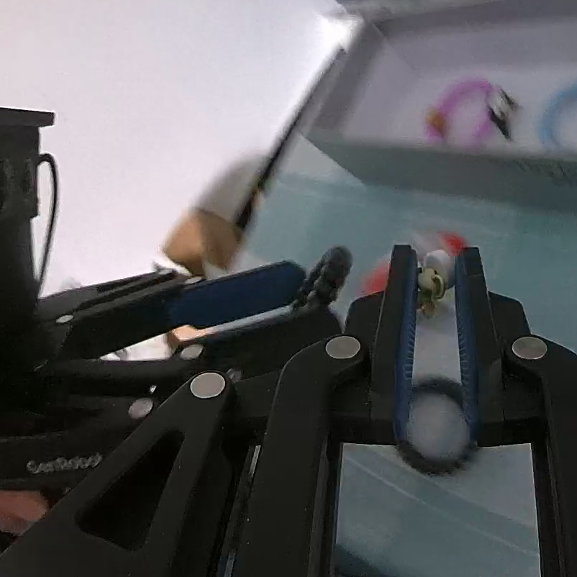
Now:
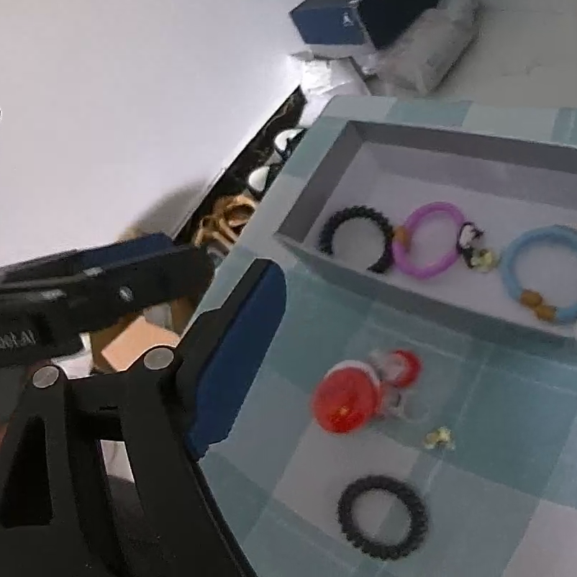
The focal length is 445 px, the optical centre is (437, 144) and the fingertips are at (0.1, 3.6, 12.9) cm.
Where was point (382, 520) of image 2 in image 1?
[436, 427]
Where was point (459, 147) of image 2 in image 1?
[478, 20]
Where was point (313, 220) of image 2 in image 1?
[343, 113]
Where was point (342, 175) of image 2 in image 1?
[371, 77]
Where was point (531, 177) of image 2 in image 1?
[555, 35]
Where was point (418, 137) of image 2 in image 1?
[437, 20]
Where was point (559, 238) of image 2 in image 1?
out of view
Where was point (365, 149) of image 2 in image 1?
[391, 50]
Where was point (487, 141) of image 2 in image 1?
[504, 5]
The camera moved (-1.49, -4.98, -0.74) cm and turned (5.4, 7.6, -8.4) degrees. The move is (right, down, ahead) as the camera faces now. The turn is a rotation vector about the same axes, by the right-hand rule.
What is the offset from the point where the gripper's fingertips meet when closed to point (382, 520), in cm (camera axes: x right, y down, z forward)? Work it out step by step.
In image 1: (436, 427)
Lens distortion: too large to triangulate
Estimated depth ≈ 17.3 cm
Right of the camera ≈ -2.9 cm
Down from the camera ≈ 20.1 cm
From the fingertips = (right, down, depth) - fingertips = (-2.9, 20.1, 17.3) - (0.1, 3.6, 12.9) = (-3.0, 16.5, 4.4) cm
Between the fingers? no
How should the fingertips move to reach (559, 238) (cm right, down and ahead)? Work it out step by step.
In image 1: out of view, so can't triangulate
Estimated depth ≈ 24.6 cm
Right of the camera ≈ 7.1 cm
Down from the camera ≈ 5.4 cm
From the fingertips = (right, down, depth) - fingertips = (7.1, 5.4, 24.6) - (0.1, 3.6, 12.9) = (7.0, 1.8, 11.7) cm
Between the fingers? no
